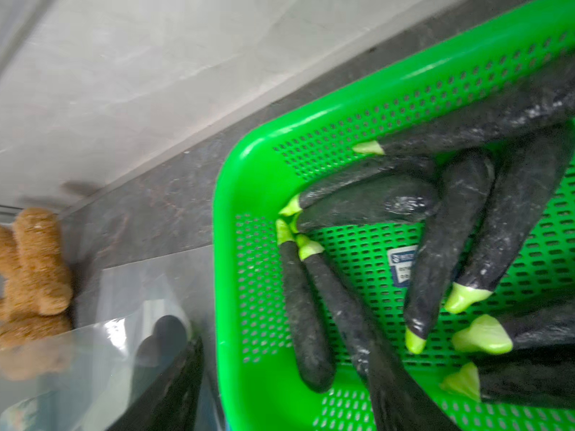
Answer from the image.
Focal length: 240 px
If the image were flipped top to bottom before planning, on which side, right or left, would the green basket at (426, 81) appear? Right.
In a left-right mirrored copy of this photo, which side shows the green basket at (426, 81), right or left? Left.
